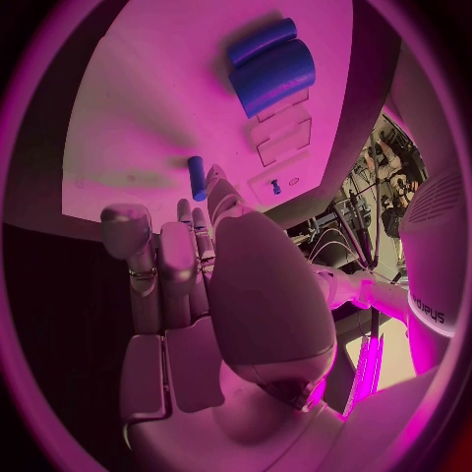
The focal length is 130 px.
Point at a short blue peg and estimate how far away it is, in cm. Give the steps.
Position in the image: (197, 177)
Endpoints: (194, 156), (200, 201)
Size in the image = √((200 - 194)² + (201 - 156)²) = 45 px
Physical size ≈ 4.4 cm
Distance = focal length × physical size / size in the image = 130 × 4.4 / 45 = 12.7 cm
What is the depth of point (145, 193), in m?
0.160
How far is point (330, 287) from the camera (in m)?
0.297
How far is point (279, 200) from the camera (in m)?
0.310
